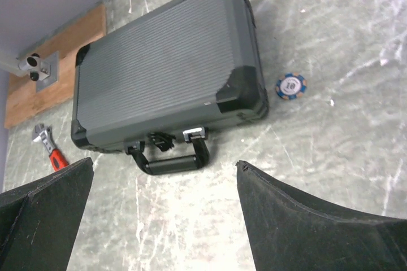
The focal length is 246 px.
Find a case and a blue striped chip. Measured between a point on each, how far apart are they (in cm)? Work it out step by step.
Case: pixel (159, 79), depth ≈ 36.2 cm
Blue striped chip: pixel (290, 86), depth ≈ 36.0 cm
Difference in the image plane ≈ 19.3 cm
Depth difference = 36.2 − 36.0 = 0.2 cm
Total distance = √(difference in the image plane² + depth difference²) = √(19.3² + 0.2²) = 19.3 cm
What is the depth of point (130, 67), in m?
0.400
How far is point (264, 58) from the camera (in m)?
0.389
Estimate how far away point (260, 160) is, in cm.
36.2
